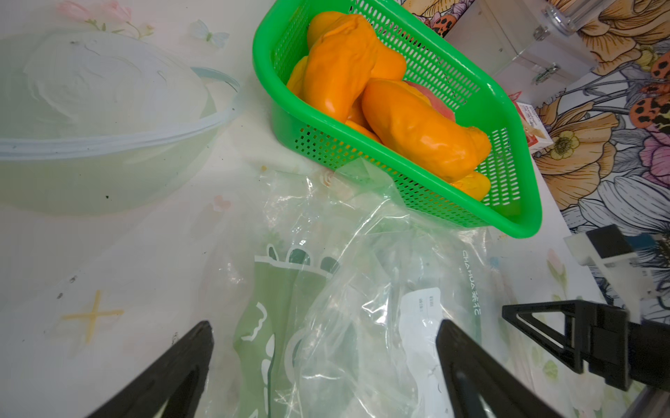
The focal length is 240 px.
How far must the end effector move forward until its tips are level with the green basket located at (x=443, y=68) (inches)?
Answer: 14.3 inches
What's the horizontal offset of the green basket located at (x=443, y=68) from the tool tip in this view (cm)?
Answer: right by 18.5 centimeters
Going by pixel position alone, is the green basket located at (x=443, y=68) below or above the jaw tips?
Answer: above
